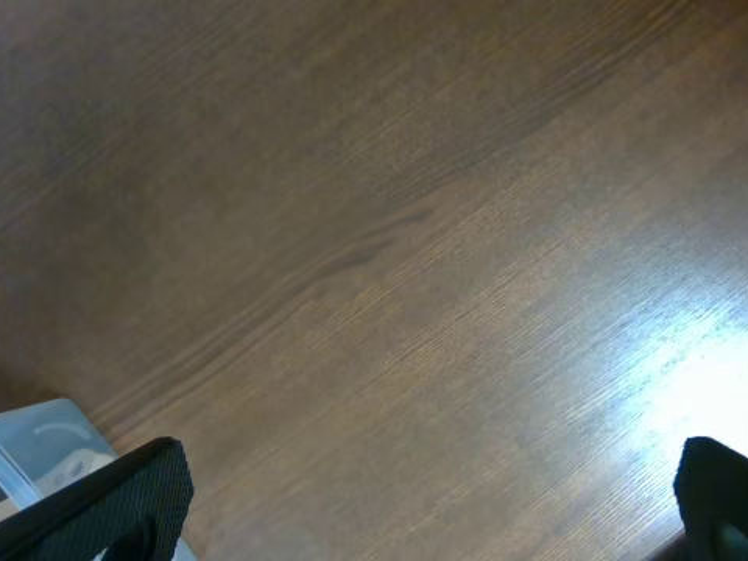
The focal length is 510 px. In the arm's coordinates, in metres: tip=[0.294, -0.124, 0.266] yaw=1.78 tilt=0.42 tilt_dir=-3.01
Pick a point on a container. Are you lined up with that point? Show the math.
Container: pixel (10, 457)
Where the gripper would land: (413, 324)
Error right in the image: about -0.224 m
Error up in the image: about -0.067 m
Image right, in the arm's axes = (cos(yaw), sin(yaw)) = (cos(1.78), sin(1.78)) = (-0.208, 0.978)
Image up, in the arm's axes = (-sin(yaw), cos(yaw)) = (-0.978, -0.208)
Move = error right * image right + error up * image up = -0.224 * (-0.208, 0.978) + (-0.067) * (-0.978, -0.208) = (0.112, -0.205) m
New position = tip + move = (0.294, -0.124) + (0.112, -0.205) = (0.406, -0.329) m
Distance to move = sqrt(0.112^2 + (-0.205)^2) = 0.234 m
Lined up (within 0.02 m)? 0.234 >= 0.02, so no
